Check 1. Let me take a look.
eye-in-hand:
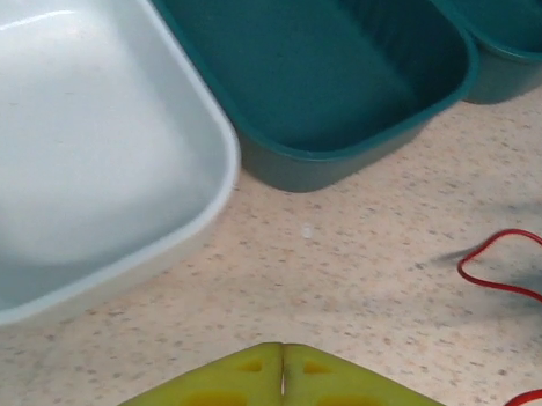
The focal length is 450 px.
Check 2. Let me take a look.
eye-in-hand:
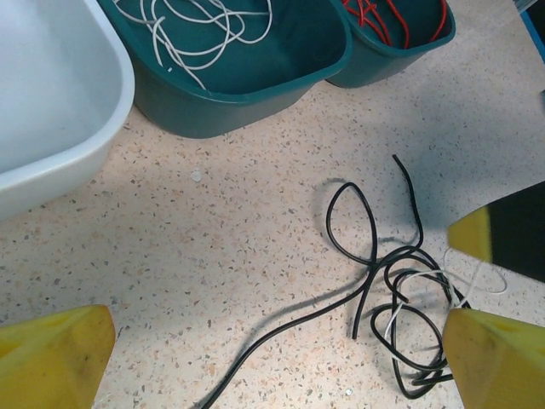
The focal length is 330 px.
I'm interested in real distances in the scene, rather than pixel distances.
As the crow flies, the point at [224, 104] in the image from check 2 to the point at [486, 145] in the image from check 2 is 36.8 cm.
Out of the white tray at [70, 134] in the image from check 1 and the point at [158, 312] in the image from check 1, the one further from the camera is the white tray at [70, 134] in the image from check 1.
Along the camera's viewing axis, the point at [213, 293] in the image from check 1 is 26.0 cm out.
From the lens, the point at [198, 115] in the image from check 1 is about 25.3 cm away.
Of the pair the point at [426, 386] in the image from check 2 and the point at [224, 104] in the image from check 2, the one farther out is the point at [426, 386] in the image from check 2.
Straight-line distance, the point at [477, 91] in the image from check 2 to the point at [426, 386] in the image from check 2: 38.1 cm.
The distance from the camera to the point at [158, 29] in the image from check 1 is 25.8 cm.
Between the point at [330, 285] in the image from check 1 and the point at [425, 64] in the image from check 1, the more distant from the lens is the point at [425, 64] in the image from check 1.
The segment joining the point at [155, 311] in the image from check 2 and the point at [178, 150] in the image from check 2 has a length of 10.3 cm.
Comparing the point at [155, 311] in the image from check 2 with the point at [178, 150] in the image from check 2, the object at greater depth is the point at [178, 150] in the image from check 2.
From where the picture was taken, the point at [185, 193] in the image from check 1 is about 28.2 cm away.
